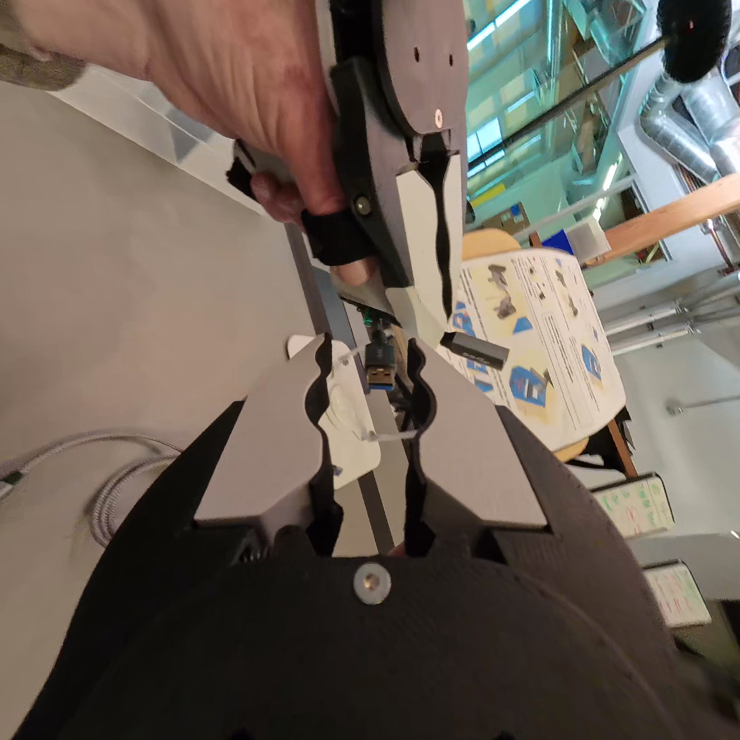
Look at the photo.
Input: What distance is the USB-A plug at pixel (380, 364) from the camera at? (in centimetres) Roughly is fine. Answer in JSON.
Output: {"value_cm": 15}
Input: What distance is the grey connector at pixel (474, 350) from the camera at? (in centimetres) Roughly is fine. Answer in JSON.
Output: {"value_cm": 16}
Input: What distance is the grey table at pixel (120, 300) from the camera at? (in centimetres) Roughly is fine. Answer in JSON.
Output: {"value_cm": 28}
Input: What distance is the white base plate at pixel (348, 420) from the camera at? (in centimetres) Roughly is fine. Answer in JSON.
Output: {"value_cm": 49}
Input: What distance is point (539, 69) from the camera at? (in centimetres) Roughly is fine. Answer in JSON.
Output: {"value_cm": 488}
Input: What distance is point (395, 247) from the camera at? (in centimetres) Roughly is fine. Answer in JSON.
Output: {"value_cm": 12}
